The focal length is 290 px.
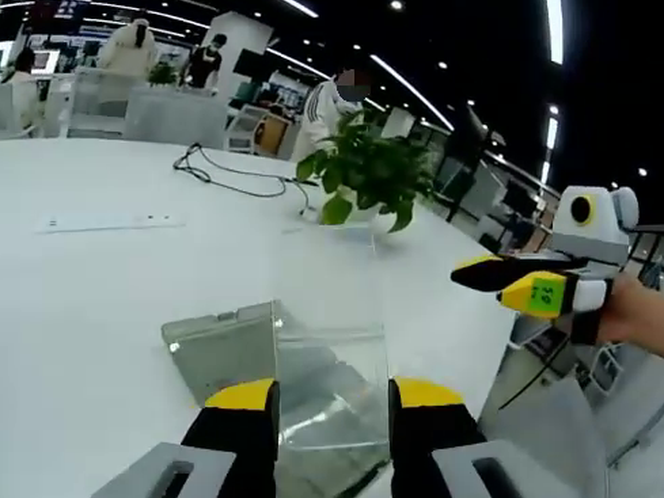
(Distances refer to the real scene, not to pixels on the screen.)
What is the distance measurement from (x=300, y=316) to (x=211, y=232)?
0.425 metres

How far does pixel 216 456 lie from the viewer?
0.173ft

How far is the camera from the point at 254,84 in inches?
124.11

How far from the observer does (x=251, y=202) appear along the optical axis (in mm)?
704

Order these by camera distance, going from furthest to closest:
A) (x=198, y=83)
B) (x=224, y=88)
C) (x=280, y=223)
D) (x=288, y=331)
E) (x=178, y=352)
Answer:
(x=224, y=88) > (x=198, y=83) > (x=280, y=223) > (x=178, y=352) > (x=288, y=331)

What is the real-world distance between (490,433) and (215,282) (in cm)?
45.0

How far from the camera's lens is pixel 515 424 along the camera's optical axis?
0.270 metres

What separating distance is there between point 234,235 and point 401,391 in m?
0.491

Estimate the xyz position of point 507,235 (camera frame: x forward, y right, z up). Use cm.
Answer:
(455.0, 321.4, 26.3)

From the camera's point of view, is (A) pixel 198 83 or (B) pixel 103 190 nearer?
(B) pixel 103 190

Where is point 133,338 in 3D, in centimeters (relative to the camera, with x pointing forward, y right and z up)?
(24.3, -21.4, -9.6)

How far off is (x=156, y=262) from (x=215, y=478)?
15.51 inches

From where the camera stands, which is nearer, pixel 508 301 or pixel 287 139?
pixel 508 301

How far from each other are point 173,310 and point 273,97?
539.5 centimetres

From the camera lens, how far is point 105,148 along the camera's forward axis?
0.632 metres

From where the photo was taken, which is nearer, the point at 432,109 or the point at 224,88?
the point at 224,88

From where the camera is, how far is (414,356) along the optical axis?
1.390 ft

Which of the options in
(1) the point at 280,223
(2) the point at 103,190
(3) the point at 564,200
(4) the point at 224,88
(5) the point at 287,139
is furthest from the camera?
(5) the point at 287,139

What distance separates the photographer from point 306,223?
72.4cm

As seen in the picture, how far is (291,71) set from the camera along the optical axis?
4.716m

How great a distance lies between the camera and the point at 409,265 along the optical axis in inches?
30.59

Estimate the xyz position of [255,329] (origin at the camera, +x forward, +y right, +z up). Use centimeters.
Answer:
(31.5, -8.8, -9.3)

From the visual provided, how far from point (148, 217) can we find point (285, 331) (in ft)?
1.489
